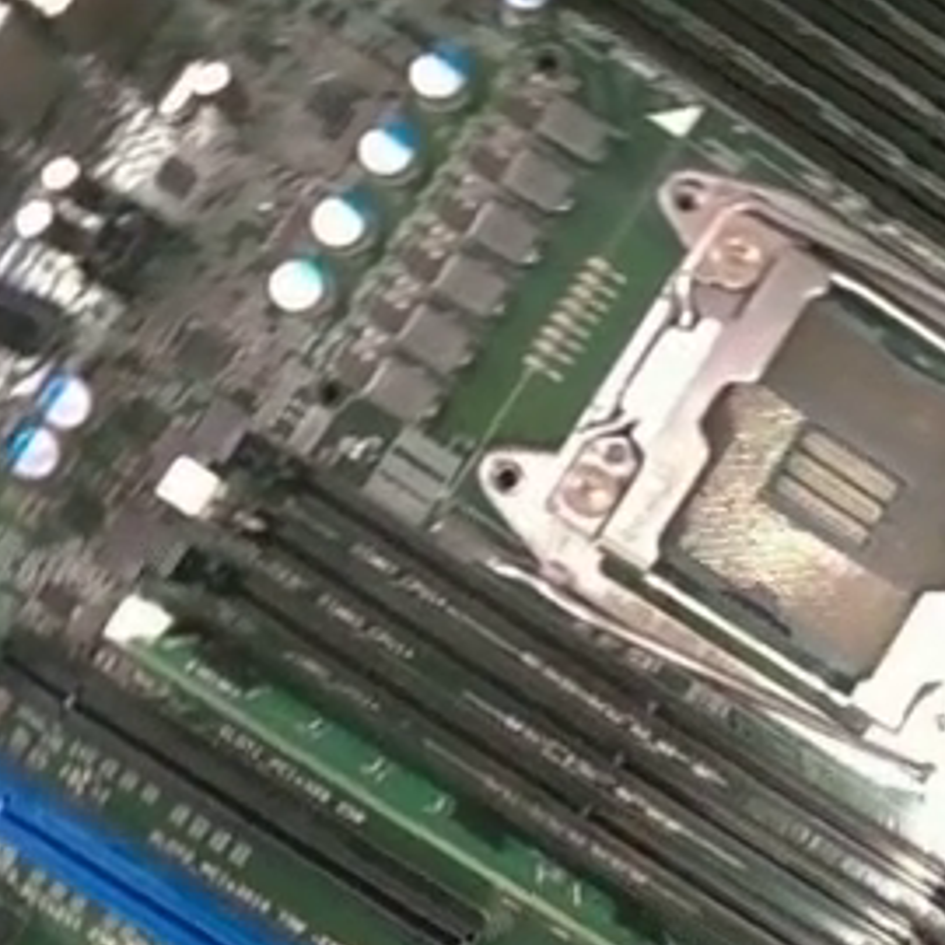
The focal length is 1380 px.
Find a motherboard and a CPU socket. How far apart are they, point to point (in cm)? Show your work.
Motherboard: pixel (593, 425), depth ≈ 22.9 cm
CPU socket: pixel (841, 481), depth ≈ 23.2 cm
Difference in the image plane ≈ 4.3 cm
Depth difference = 23.2 - 22.9 = 0.3 cm
Straight-line distance = √(difference in the image plane² + depth difference²) = √(4.3² + 0.3²) = 4.3 cm
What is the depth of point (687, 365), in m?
0.226
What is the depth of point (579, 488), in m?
0.226
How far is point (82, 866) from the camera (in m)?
0.218
